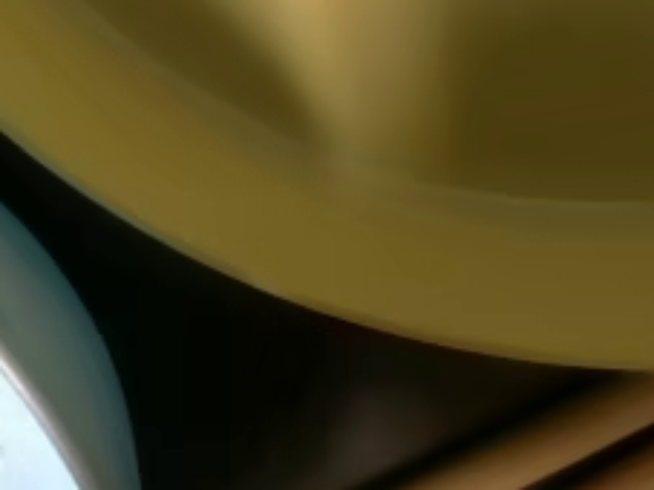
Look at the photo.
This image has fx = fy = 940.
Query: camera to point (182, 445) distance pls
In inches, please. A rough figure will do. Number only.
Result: 5
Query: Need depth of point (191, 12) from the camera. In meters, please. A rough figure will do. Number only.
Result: 0.11
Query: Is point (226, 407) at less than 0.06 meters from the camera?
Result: no
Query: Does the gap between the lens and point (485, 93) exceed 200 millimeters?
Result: no
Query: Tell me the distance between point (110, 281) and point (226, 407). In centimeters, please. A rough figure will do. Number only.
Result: 2
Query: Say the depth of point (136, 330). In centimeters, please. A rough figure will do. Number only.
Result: 12
